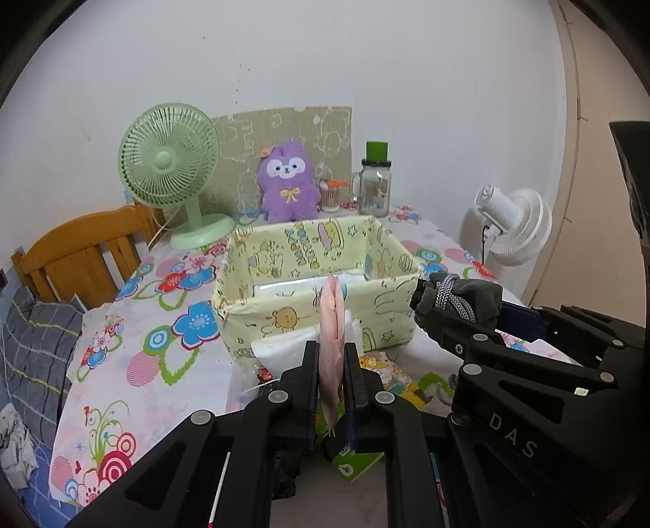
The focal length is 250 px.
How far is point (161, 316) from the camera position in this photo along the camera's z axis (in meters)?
0.322

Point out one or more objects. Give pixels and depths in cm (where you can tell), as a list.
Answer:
- wooden chair (85,248)
- purple plush (289,183): 53.7 cm
- glass jar (374,187)
- green fan (171,163): 35.4 cm
- pink tissue pack (332,325): 11.1 cm
- yellow cartoon-print fabric box (284,313): 20.4 cm

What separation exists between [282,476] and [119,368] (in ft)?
0.892

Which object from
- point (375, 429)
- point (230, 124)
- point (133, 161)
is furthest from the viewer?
point (230, 124)

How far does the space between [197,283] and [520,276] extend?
1.497m

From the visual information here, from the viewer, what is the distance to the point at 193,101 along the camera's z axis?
0.451 metres

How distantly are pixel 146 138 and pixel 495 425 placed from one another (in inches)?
21.97

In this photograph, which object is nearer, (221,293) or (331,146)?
(221,293)

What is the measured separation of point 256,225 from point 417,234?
0.380 metres

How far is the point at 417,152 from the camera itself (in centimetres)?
65.7

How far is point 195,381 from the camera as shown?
237 millimetres

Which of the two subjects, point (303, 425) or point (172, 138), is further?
point (172, 138)

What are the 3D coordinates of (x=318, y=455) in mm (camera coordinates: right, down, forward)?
(-8, 147, 179)

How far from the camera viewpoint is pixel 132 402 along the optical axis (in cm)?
20.1

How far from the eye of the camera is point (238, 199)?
644mm

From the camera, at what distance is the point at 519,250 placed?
606 millimetres

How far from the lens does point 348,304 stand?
0.707 ft

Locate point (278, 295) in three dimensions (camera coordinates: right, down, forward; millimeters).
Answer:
(-39, 10, 198)
